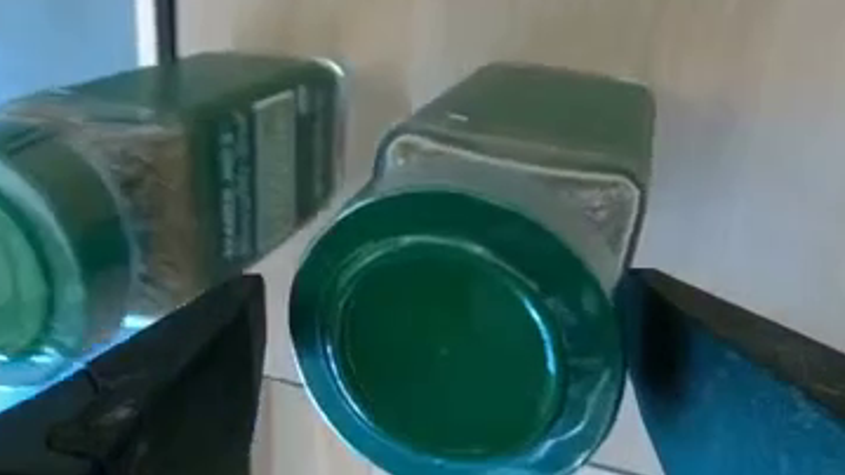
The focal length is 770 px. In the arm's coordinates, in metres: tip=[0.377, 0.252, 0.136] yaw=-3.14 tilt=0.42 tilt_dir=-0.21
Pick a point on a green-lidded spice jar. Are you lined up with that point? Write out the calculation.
Green-lidded spice jar: pixel (469, 318)
Going straight down, the gripper lands at: (450, 303)
Gap right in the picture ≈ 0.007 m
Gap up in the picture ≈ 0.006 m
Picture right, in the arm's axes = (cos(yaw), sin(yaw)) = (cos(-3.14), sin(-3.14)) = (-1.000, -0.002)
Picture up, in the arm's axes = (-sin(yaw), cos(yaw)) = (0.002, -1.000)
Move = gap right × picture right + gap up × picture up = 0.007 × (-1.000, -0.002) + 0.006 × (0.002, -1.000) = (-0.007, -0.006) m
Goal = tip + move = (0.377, 0.252) + (-0.007, -0.006) = (0.370, 0.246) m
Length of the move = √((-0.007)² + (-0.006)²) = 0.009 m
Lined up (within 0.02 m)? 0.009 < 0.02, so yes
